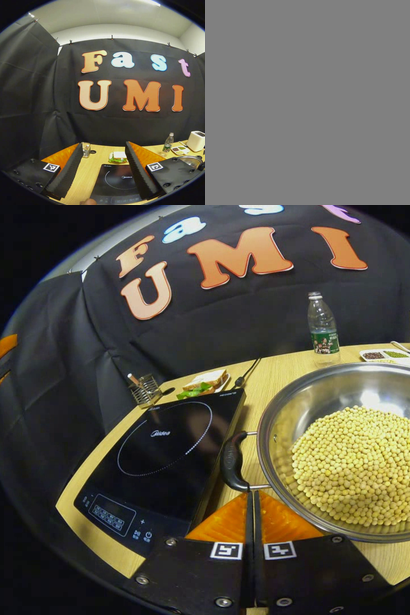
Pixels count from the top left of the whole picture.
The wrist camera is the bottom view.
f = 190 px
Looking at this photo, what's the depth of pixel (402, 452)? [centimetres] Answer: 11.2 cm
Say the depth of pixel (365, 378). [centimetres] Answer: 19.1 cm
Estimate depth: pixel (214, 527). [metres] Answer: 0.089 m
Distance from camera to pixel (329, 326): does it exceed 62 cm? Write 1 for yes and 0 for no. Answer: 0
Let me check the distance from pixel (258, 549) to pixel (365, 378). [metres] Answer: 0.287 m
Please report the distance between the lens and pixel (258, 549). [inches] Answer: 2.5 in
